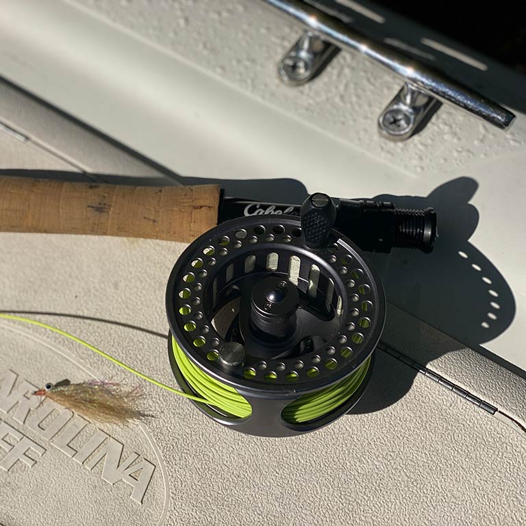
the reel drag knob at 274,309 breadth (m): 0.019
the fly fishing reel at 275,320_width (m): 0.089
grip width for the reel handle knob at 317,220 (m): 0.015
approx. length of the reel handle knob at 317,220 (m): 0.022
